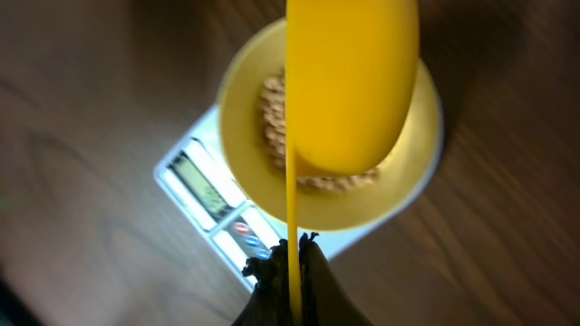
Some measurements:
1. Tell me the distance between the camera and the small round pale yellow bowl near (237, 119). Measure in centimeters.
18.1
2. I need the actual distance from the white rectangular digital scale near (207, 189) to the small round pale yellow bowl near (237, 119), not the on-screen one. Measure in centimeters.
9.3
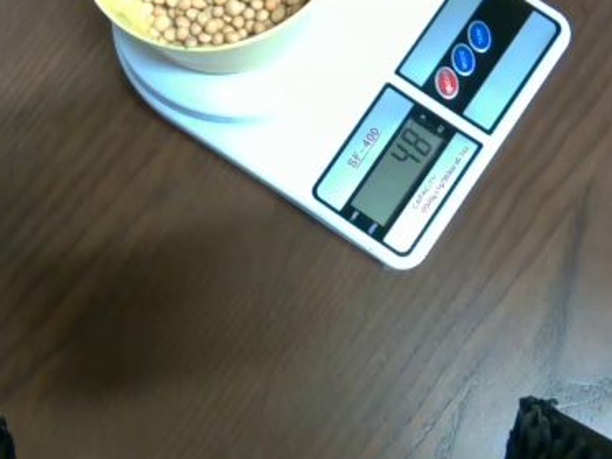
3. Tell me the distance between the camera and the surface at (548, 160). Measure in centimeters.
27.5
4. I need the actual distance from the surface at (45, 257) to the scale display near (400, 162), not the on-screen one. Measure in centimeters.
19.4
